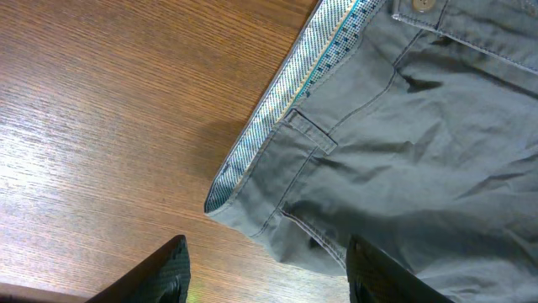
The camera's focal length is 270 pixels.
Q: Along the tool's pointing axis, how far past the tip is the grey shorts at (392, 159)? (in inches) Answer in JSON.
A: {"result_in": 4.7}
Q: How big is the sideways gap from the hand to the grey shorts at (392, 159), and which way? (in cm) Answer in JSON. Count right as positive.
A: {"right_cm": 9.8}
